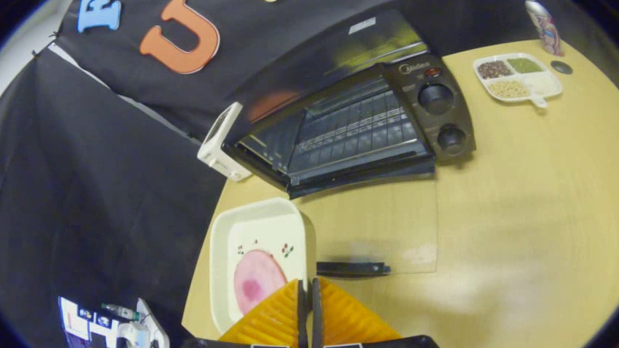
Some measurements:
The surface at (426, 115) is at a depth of 0.233 m.
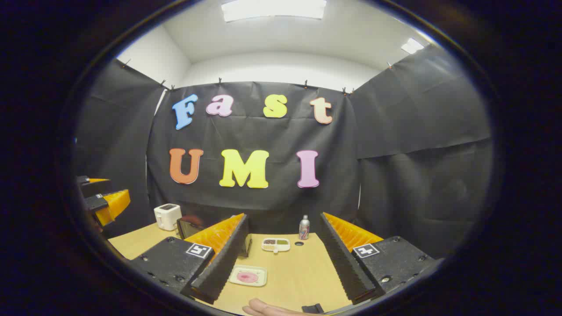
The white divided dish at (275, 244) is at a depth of 0.670 m.
